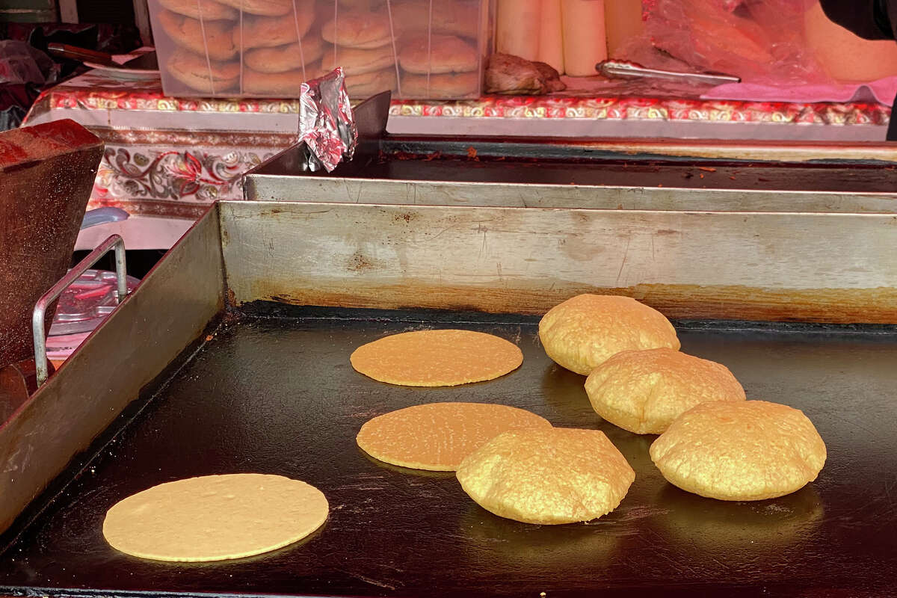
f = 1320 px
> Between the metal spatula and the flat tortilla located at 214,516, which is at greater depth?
metal spatula
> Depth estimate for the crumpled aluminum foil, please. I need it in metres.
1.29
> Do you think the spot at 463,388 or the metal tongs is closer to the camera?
spot at 463,388
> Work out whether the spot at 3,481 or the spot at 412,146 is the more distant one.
spot at 412,146
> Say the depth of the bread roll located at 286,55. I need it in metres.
1.56
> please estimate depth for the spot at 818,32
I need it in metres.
1.63
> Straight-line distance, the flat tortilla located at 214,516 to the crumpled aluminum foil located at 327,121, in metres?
0.48
